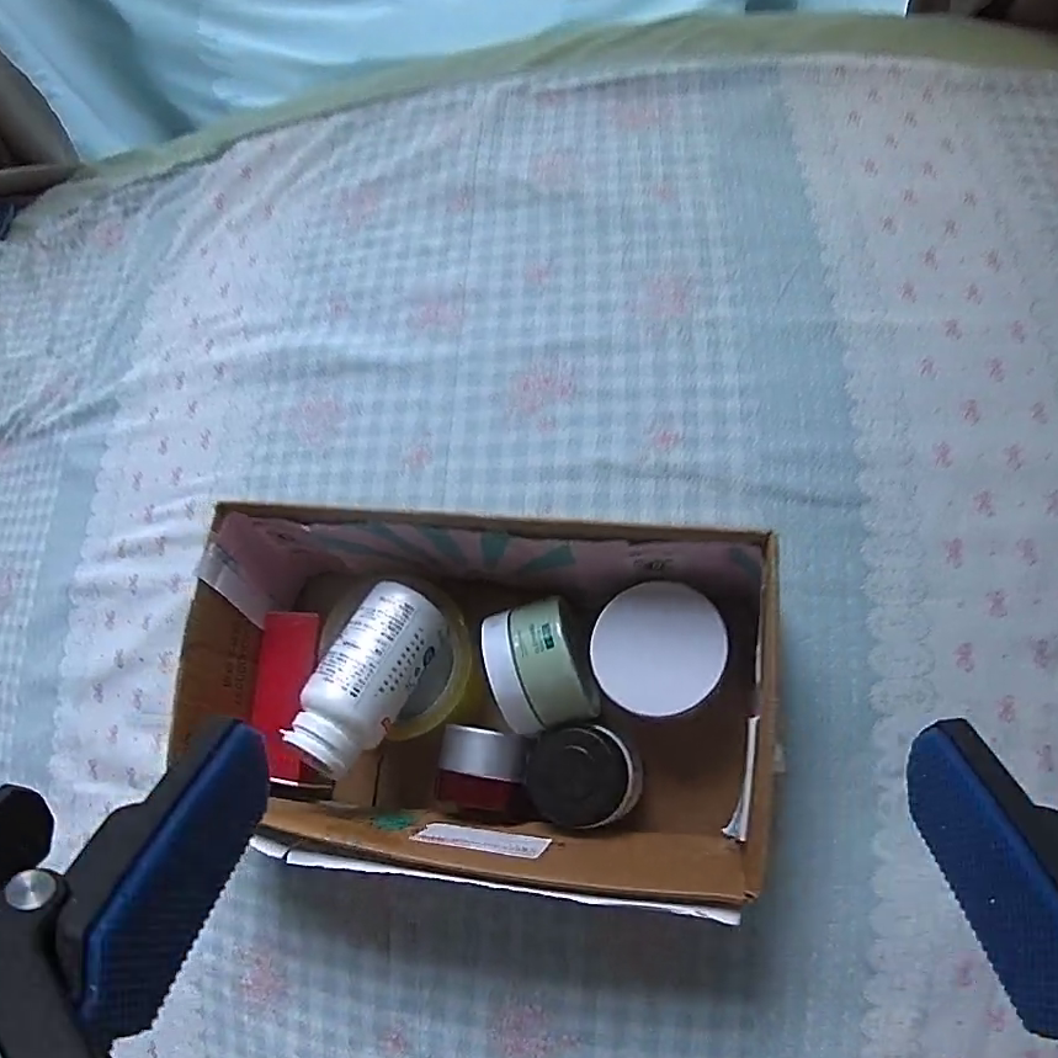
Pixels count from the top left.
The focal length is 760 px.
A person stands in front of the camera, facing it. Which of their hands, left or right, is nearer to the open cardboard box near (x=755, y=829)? left
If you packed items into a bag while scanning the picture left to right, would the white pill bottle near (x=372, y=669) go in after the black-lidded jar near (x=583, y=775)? no
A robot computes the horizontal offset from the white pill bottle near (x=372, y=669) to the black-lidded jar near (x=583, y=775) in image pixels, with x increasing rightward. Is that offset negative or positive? positive
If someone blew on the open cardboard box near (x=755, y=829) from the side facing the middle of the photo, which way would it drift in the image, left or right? right
